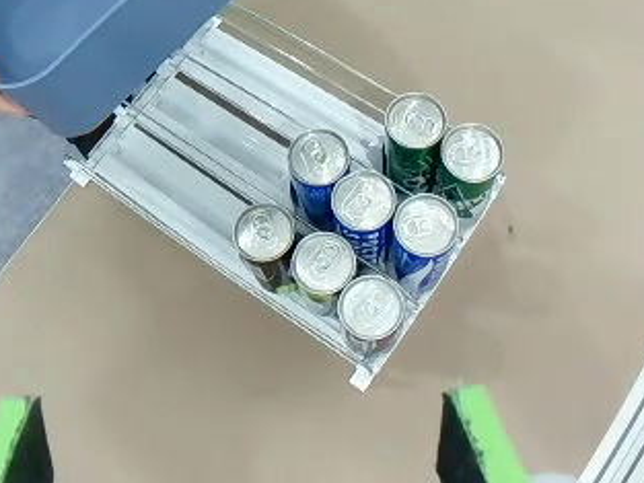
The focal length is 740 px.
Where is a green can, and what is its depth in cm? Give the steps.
Position in the image: (474, 149)
Edges: (441, 155), (495, 182)
Span in pixels = √((495 − 441)² + (182 − 155)²) = 60 px
Physical span ≈ 4.9 cm
Depth = focal length × physical span ÷ span in pixels = 740 × 4.9 ÷ 60 = 60.4 cm
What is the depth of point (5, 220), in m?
1.787
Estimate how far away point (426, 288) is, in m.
0.670
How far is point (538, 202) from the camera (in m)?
0.703
